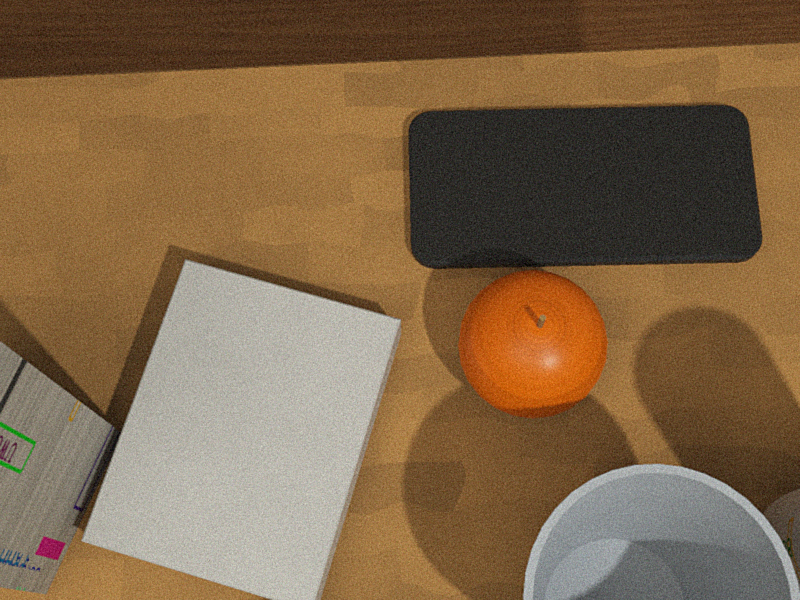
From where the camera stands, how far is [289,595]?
17.24 inches

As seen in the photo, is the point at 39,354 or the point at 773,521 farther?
the point at 39,354

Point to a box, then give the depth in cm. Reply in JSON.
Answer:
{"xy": [246, 434], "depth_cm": 45.7}

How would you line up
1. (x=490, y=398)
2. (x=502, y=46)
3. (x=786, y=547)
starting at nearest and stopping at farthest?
(x=786, y=547) < (x=490, y=398) < (x=502, y=46)

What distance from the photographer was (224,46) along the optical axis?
144.4cm

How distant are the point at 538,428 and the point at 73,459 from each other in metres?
0.190

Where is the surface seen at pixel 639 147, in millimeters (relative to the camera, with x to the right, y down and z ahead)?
(108, -69, 510)

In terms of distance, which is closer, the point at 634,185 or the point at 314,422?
the point at 314,422

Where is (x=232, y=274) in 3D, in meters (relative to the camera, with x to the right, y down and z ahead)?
(-0.071, -0.011, 0.477)

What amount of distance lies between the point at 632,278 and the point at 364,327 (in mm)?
123

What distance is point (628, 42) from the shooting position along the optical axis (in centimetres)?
144.0

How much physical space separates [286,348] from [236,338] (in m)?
0.021

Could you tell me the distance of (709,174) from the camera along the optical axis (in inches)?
19.93

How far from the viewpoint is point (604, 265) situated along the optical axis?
501 millimetres

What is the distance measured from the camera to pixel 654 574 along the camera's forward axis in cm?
45.9

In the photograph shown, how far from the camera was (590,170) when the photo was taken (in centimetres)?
50.7

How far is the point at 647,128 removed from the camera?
513 millimetres

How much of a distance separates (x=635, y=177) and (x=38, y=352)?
275mm
